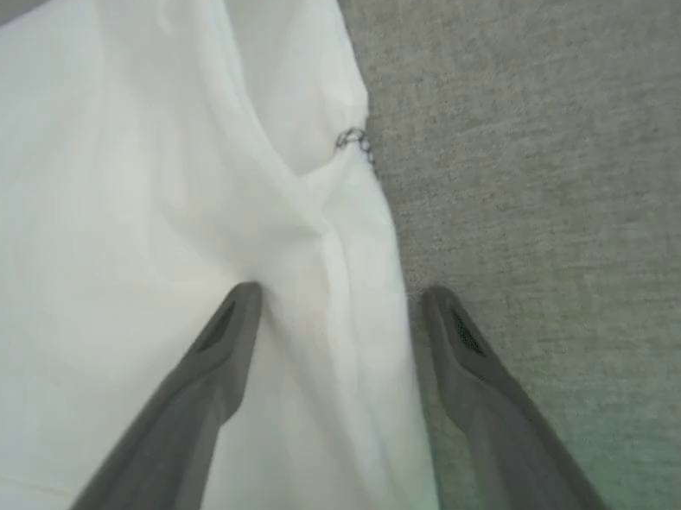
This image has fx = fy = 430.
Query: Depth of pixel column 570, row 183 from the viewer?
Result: Around 9.7 centimetres
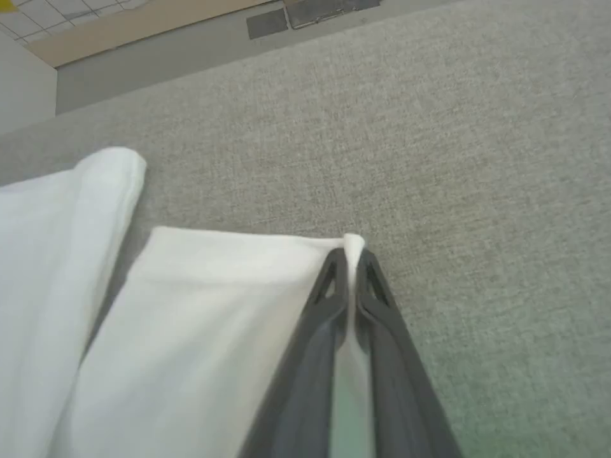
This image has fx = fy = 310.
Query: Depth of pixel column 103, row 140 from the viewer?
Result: Around 14.0 centimetres
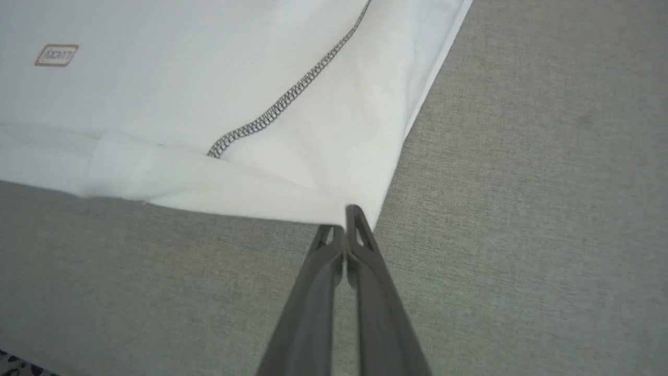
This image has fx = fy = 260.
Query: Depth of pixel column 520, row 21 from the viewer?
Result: Around 17.7 centimetres
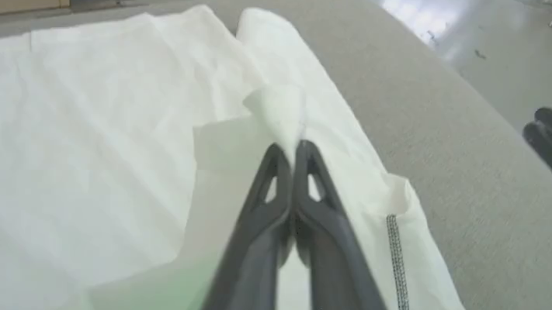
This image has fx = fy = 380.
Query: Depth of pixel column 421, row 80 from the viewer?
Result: Around 47.2 centimetres
